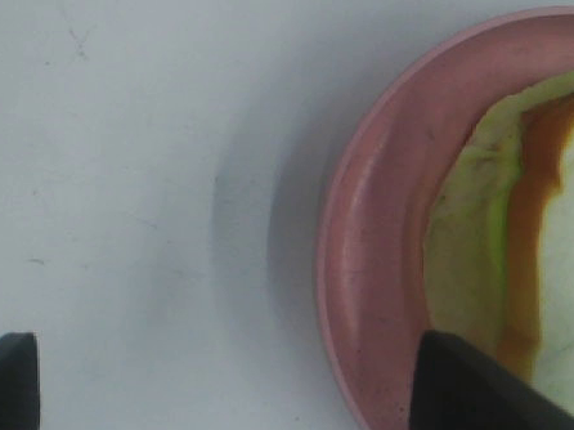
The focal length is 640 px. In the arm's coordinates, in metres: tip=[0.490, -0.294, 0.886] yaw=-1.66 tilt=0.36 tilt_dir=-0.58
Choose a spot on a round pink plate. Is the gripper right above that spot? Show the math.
Round pink plate: at (399, 156)
Spot straight below the gripper: (159, 274)
Offset right in the image ≈ 0.098 m
Offset up in the image ≈ 0.048 m
Image right, in the arm's axes = (cos(yaw), sin(yaw)) = (cos(-1.66), sin(-1.66)) = (-0.089, -0.996)
Image up, in the arm's axes = (-sin(yaw), cos(yaw)) = (0.996, -0.089)
Move = offset right × image right + offset up × image up = 0.098 × (-0.089, -0.996) + 0.048 × (0.996, -0.089) = (0.039, -0.102) m
Goal = tip + move = (0.490, -0.294) + (0.039, -0.102) = (0.529, -0.396) m
Distance to move = √(0.039² + (-0.102)²) = 0.109 m
Lined up (within 0.02 m)? 0.109 ≥ 0.02, so no
